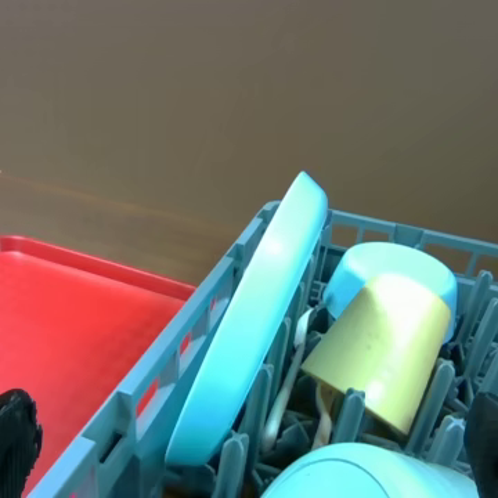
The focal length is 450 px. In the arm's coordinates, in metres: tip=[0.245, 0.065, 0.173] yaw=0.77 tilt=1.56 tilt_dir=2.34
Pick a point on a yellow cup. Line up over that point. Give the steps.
Yellow cup: at (372, 357)
Where the gripper would land: below the image
Offset right in the image ≈ 0.083 m
Offset up in the image ≈ 0.137 m
Image right, in the arm's axes = (cos(yaw), sin(yaw)) = (cos(0.77), sin(0.77)) = (0.718, 0.696)
Image up, in the arm's axes = (-sin(yaw), cos(yaw)) = (-0.696, 0.718)
Move = offset right · image right + offset up · image up = 0.083 · (0.718, 0.696) + 0.137 · (-0.696, 0.718) = (-0.036, 0.156) m
Target = tip + move = (0.245, 0.065) + (-0.036, 0.156) = (0.209, 0.221) m
Distance to move = √((-0.036)² + 0.156²) = 0.160 m
Lined up before the move (within 0.02 m)? 0.160 ≥ 0.02, so no
